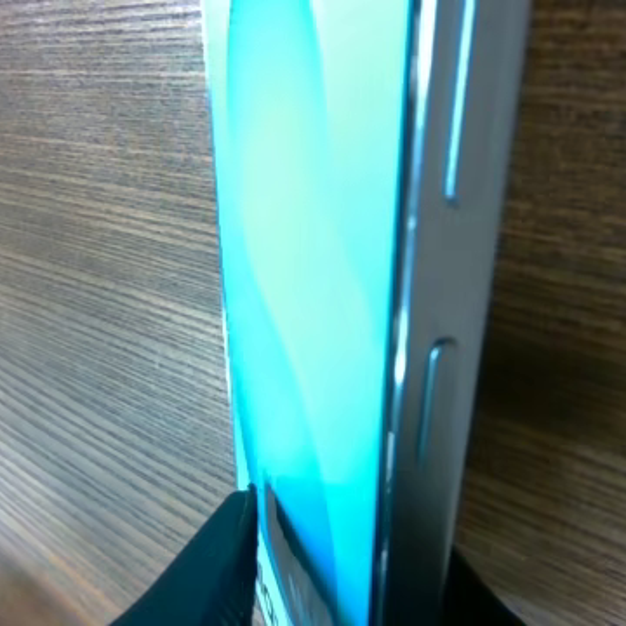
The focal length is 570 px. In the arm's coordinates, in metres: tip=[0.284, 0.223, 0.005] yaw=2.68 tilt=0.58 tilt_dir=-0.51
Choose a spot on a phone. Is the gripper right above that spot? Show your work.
Phone: pixel (364, 87)
Where the gripper would land: (320, 518)
Offset right in the image ≈ 0.008 m
Offset up in the image ≈ 0.068 m
Image right, in the arm's axes = (cos(yaw), sin(yaw)) = (cos(2.68), sin(2.68)) = (-0.895, 0.445)
Image up, in the arm's axes = (-sin(yaw), cos(yaw)) = (-0.445, -0.895)
Move = offset right × image right + offset up × image up = 0.008 × (-0.895, 0.445) + 0.068 × (-0.445, -0.895) = (-0.037, -0.057) m
New position = tip + move = (0.284, 0.223) + (-0.037, -0.057) = (0.247, 0.166) m
Distance to move = √((-0.037)² + (-0.057)²) = 0.068 m
Lined up (within 0.02 m)? 0.068 ≥ 0.02, so no
